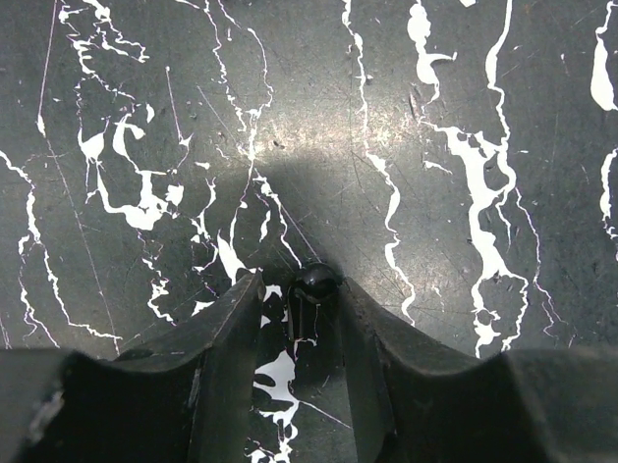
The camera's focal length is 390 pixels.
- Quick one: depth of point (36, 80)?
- Around 5.3 inches.
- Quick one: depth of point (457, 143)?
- Around 5.8 inches.
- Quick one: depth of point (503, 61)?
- Around 5.7 inches.
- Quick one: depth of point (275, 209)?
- Around 5.8 inches.
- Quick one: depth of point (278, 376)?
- Around 6.1 inches.
